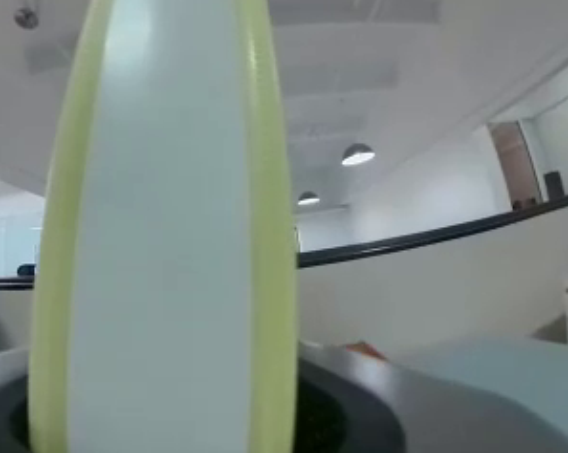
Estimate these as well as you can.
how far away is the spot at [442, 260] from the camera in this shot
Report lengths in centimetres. Approximately 69.5 centimetres.
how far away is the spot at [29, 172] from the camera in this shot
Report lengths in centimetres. Approximately 270.7 centimetres.
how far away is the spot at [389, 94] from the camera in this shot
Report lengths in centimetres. Approximately 455.1 centimetres.
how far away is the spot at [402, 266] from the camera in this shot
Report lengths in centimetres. Approximately 67.3 centimetres.
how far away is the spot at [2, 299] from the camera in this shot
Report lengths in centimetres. Approximately 46.7 centimetres.
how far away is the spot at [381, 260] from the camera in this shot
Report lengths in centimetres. Approximately 66.4 centimetres.
